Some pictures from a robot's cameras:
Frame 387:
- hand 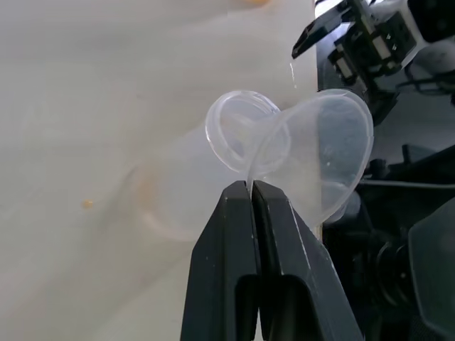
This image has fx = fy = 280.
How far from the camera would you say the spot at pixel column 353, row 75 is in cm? about 27.2 cm
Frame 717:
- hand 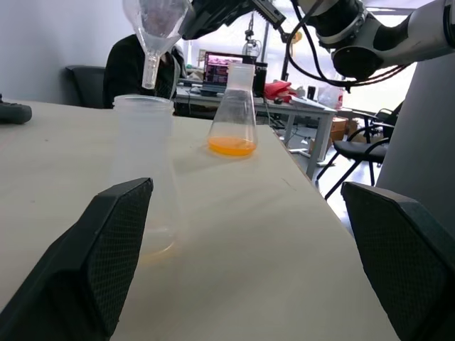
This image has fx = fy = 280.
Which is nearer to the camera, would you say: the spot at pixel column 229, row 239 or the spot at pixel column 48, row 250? the spot at pixel column 48, row 250
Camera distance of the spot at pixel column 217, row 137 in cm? about 51.5 cm
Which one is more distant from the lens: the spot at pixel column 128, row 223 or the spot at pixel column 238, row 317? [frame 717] the spot at pixel column 238, row 317
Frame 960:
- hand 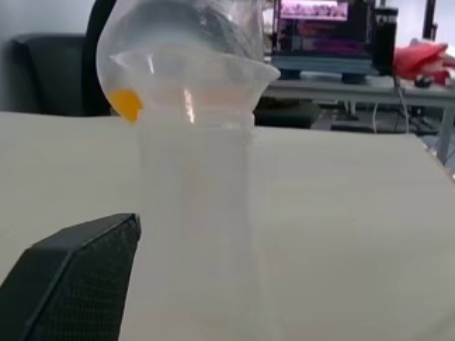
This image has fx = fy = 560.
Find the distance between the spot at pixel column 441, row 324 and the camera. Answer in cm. about 31.1 cm
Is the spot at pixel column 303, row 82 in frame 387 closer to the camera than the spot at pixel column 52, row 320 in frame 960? no
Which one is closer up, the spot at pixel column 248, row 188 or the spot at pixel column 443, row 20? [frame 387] the spot at pixel column 248, row 188
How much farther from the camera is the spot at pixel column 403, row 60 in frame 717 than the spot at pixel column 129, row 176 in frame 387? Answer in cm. 13.8 cm
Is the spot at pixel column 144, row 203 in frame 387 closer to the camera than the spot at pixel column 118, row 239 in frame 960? no
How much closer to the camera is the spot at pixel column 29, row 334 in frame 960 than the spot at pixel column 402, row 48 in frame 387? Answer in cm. 18.5 cm
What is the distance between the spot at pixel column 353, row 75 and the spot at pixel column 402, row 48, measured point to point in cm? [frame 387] about 4.4 cm
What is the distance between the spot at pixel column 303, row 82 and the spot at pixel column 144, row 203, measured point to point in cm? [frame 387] about 24.9 cm
